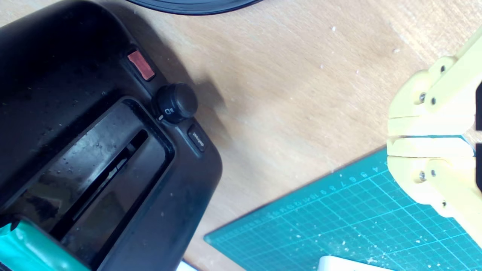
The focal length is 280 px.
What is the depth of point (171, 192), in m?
0.250
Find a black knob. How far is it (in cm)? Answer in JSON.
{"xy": [176, 100], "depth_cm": 25.5}
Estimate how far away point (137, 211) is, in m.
0.218
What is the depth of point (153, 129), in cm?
25.2
